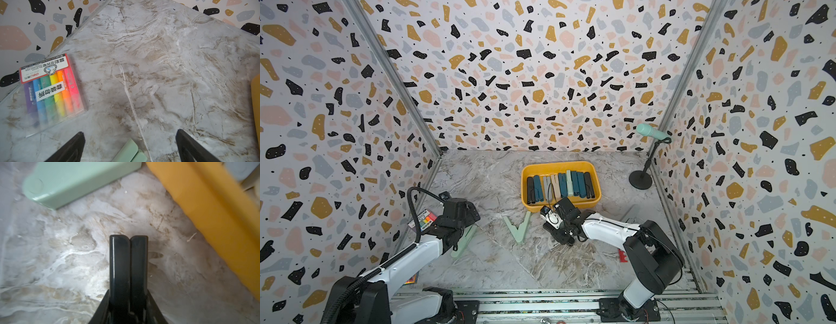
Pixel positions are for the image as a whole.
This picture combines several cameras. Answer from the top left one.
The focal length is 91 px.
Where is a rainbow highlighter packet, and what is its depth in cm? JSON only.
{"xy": [52, 91], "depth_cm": 17.8}
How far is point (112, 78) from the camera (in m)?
0.213
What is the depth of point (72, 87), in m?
0.184
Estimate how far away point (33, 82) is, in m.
0.181
